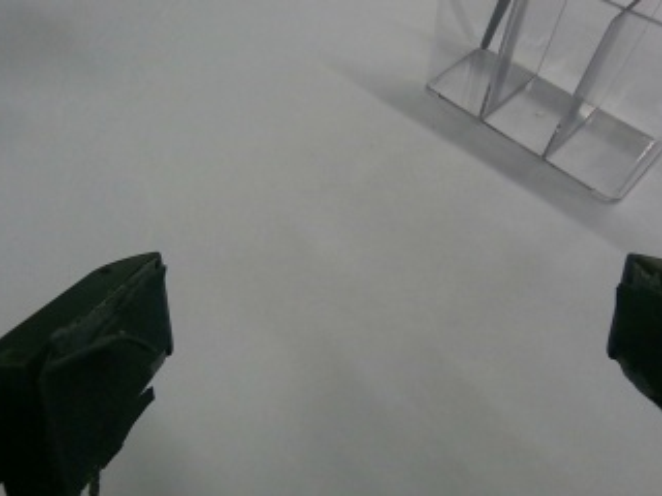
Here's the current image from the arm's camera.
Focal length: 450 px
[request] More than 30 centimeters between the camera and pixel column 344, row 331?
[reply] no
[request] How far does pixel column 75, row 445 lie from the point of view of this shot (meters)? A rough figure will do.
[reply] ~0.06 meters
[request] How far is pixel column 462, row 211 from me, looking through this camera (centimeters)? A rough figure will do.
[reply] ~22 centimeters
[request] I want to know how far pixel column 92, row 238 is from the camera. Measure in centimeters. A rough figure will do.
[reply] ~23 centimeters
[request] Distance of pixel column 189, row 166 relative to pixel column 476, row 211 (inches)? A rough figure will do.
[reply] ~6 inches
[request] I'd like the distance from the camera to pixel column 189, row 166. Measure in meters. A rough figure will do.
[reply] ~0.25 meters
